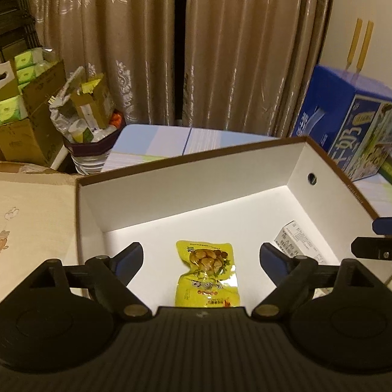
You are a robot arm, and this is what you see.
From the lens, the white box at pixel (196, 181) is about 29.4 centimetres away.
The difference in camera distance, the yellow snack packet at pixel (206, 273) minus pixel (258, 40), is -69.4 centimetres.
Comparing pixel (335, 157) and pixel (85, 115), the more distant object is pixel (85, 115).
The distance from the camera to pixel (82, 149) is 81.9 centimetres.
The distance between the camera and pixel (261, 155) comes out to 29.8 centimetres.
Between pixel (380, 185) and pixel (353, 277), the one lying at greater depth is pixel (380, 185).
